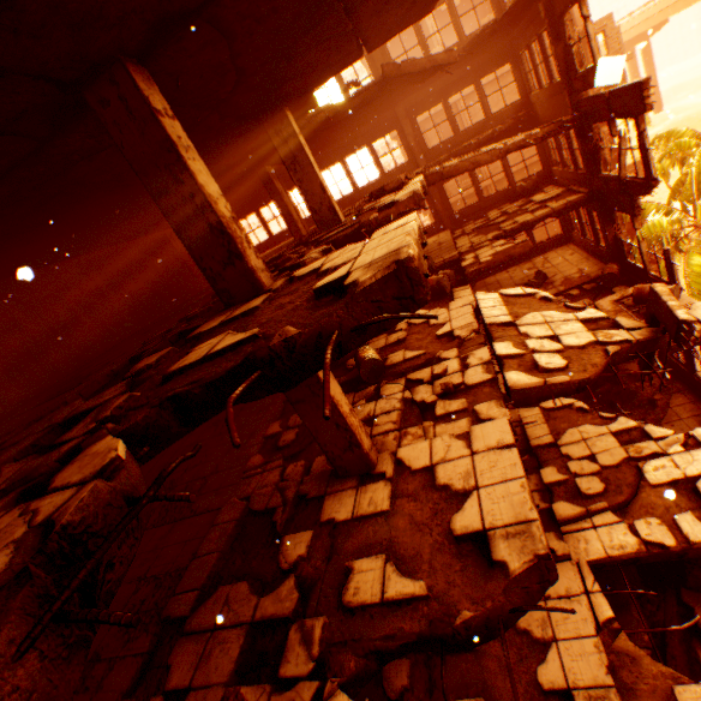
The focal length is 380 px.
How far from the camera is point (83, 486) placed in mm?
1847

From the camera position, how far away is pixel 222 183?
12117mm

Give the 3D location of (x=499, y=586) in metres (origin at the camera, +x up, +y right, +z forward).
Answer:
(-2.14, 1.37, 3.52)

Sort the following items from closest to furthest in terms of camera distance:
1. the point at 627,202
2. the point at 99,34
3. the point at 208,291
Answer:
the point at 99,34 → the point at 627,202 → the point at 208,291

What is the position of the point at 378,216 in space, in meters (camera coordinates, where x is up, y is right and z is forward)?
(2.40, 0.51, 6.78)

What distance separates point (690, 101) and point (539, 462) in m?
101

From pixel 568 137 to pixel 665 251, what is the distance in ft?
19.5

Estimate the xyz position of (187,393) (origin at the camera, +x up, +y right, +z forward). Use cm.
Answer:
(-28, -107, 259)

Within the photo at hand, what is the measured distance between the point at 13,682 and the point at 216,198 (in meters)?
4.27

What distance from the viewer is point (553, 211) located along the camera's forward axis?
41.7ft

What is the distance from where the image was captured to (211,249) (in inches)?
178

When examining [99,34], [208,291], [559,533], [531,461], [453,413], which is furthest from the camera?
[208,291]

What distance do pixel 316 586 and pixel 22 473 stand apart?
327 cm

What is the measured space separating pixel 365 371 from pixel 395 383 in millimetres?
673

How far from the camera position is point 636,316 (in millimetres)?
10208

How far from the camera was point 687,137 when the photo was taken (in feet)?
69.3

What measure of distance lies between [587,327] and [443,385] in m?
3.16

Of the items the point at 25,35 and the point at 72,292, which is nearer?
the point at 25,35

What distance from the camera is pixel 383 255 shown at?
290 cm

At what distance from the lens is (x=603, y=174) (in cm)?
1129

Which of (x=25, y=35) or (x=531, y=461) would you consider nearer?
(x=25, y=35)

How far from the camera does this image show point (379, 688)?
621 centimetres

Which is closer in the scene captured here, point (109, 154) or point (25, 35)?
point (25, 35)
